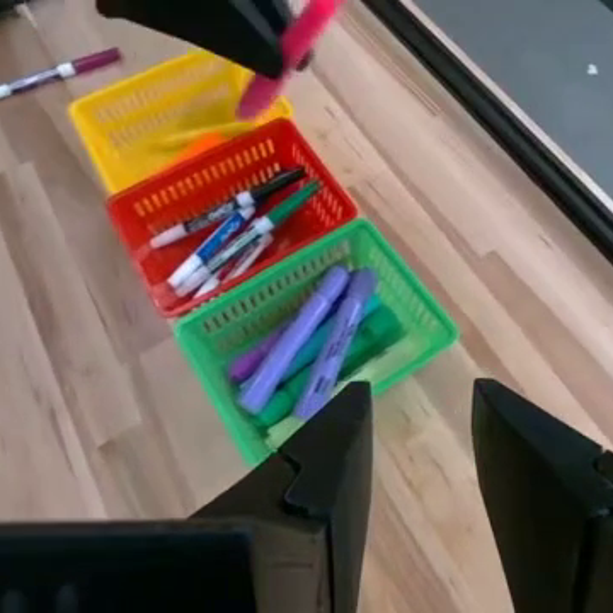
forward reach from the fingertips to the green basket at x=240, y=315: 25.9 cm.
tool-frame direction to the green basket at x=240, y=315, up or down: Down.
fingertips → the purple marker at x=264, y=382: 26.3 cm.
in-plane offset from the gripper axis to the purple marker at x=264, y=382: Left: 8.2 cm, then down: 11.7 cm.
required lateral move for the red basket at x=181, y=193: Left.
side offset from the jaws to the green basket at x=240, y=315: Left: 10.3 cm.
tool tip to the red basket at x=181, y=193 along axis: 33.3 cm.
